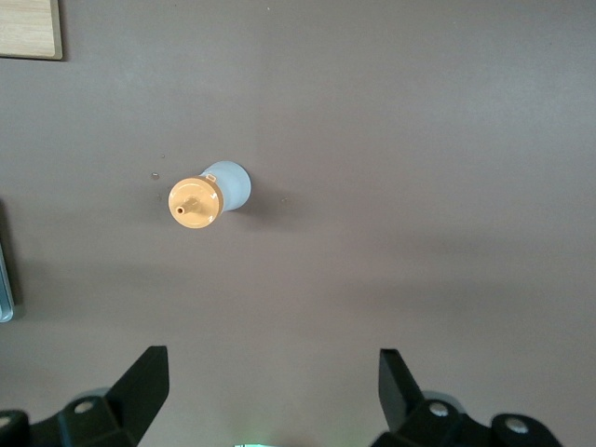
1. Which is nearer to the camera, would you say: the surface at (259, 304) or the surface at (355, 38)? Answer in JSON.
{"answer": "surface at (355, 38)"}
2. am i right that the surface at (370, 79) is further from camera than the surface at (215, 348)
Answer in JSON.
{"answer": false}
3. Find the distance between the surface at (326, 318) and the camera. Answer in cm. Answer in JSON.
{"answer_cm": 57.0}
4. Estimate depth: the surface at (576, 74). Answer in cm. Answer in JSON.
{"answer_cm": 48.4}
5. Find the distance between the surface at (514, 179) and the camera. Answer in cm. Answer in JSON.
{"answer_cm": 51.6}
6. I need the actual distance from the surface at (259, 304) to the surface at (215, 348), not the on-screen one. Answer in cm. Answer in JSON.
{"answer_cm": 10.8}
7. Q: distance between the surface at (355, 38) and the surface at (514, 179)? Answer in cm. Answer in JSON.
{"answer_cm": 30.1}
